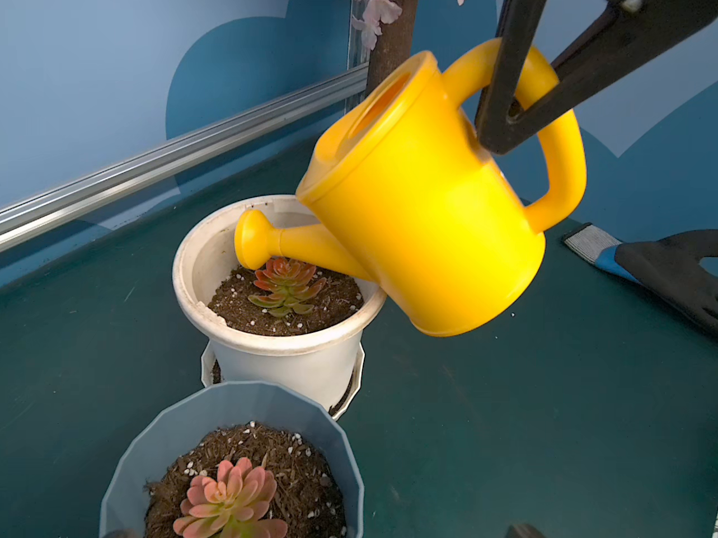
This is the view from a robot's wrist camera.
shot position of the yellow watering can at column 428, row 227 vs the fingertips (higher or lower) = higher
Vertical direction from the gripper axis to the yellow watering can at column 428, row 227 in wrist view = up
